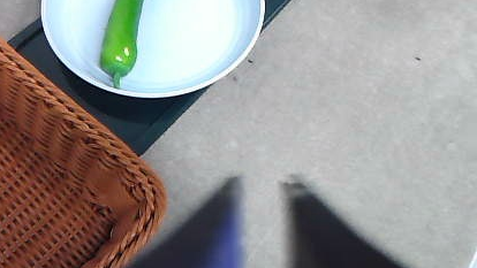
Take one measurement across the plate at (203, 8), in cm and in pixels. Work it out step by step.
Actual size ≈ 20.2 cm
Opposite edges: (42, 8), (264, 8)
Size in pixels = 264 − 42 = 222 px
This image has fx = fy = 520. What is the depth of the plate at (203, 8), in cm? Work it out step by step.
Distance from the camera = focal length × actual size / size in pixels = 520 × 20.2 / 222 = 47.3 cm
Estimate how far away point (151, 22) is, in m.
0.507
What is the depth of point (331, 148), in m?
0.463
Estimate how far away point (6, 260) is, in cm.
38.2
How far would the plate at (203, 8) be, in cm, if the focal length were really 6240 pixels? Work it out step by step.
Distance from the camera = focal length × actual size / size in pixels = 6240 × 20.2 / 222 = 567.8 cm
